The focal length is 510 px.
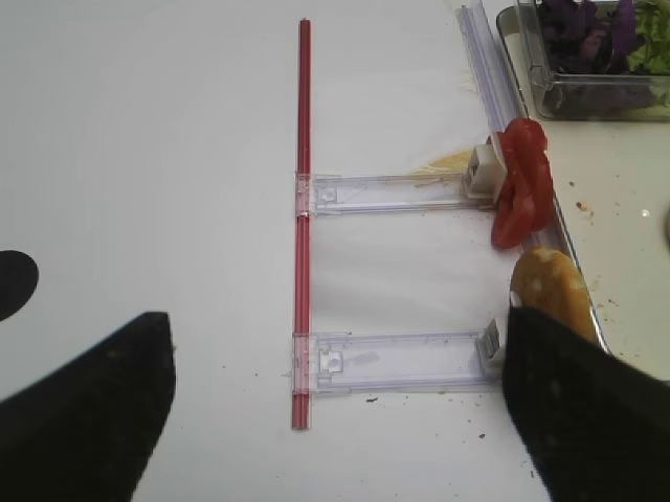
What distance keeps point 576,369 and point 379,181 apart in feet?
1.089

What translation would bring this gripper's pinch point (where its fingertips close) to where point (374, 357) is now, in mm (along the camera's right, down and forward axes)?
(24, 57, 214)

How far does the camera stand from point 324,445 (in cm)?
30.7

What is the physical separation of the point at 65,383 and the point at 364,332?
0.272m

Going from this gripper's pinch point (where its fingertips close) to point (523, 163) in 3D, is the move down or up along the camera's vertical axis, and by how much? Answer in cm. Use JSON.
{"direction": "up", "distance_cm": 7.3}

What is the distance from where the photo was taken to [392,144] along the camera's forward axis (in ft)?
1.431

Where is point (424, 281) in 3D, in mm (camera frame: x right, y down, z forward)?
(63, 39, 364)

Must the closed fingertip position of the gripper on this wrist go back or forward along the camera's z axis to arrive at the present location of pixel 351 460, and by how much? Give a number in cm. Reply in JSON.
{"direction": "forward", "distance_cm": 18.1}

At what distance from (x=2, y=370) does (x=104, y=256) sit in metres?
0.097

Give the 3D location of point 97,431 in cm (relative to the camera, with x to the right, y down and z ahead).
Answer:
(-4.0, 3.4, 8.6)

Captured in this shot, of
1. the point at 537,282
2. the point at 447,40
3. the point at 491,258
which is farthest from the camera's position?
the point at 447,40

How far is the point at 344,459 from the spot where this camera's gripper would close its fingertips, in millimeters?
211

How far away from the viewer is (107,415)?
9.0cm

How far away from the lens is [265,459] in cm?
30.4

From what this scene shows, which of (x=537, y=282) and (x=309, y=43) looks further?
(x=309, y=43)

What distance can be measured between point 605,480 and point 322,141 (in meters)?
0.382

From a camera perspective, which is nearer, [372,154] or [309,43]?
[372,154]

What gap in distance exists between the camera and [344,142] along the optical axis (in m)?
0.439

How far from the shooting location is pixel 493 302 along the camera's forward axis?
1.160ft

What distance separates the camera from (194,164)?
0.431 m

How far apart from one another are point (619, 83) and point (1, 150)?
1.687ft

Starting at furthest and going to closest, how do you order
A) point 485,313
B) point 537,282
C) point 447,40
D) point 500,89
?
1. point 447,40
2. point 500,89
3. point 485,313
4. point 537,282

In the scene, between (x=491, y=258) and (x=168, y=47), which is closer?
(x=491, y=258)

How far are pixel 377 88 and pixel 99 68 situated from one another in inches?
10.63

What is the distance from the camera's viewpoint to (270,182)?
41.8 cm

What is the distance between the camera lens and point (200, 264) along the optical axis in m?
0.378

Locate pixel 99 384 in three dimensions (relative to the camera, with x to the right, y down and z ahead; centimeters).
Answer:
(-4.0, 2.6, 8.7)
